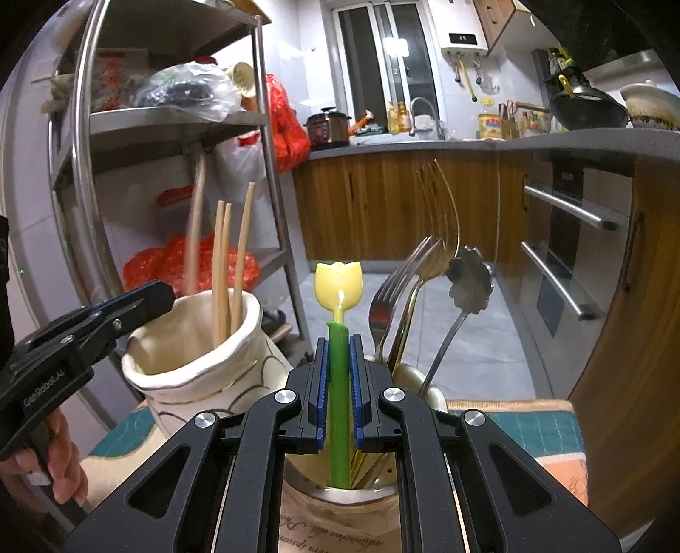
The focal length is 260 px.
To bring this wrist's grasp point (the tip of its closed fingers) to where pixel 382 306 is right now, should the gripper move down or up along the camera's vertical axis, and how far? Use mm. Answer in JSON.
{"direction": "up", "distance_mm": 24}

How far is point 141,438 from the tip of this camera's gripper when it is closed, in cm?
23.8

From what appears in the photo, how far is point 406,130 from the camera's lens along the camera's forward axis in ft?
5.362

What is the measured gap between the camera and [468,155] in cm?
114.1

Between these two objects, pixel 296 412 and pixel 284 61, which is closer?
pixel 296 412

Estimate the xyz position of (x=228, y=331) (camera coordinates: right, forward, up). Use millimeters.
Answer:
(-65, 140, -29)

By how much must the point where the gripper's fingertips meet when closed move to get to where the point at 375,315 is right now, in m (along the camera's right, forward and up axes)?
(0.016, 0.001, 0.019)

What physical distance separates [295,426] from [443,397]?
6.8 centimetres

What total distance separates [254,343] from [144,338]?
71 millimetres

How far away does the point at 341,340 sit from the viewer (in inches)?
4.49

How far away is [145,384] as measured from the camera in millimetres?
78

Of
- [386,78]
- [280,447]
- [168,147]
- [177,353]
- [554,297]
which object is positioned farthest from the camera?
[386,78]

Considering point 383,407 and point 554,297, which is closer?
point 383,407

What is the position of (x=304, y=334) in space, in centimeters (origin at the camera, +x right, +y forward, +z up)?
(-13.0, 93.9, -19.4)

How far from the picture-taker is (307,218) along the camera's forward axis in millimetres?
1604

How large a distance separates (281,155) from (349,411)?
1.312 m

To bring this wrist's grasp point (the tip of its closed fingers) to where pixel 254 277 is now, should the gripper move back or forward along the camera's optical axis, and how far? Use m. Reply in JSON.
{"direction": "forward", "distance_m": 0.485}

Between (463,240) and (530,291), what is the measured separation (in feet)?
2.037

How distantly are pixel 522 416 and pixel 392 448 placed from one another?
175 millimetres

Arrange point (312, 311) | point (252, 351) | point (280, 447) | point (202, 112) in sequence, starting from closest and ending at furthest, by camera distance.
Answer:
1. point (280, 447)
2. point (252, 351)
3. point (202, 112)
4. point (312, 311)

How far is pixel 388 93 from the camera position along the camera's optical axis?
65.00 inches

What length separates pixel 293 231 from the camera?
1582 millimetres

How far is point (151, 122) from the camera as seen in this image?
1.009 feet

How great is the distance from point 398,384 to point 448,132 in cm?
188.2

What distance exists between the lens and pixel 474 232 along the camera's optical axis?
131.4 cm

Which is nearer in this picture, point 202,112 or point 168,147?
point 202,112

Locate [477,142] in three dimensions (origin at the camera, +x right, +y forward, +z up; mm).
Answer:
(703, 1078, 712)
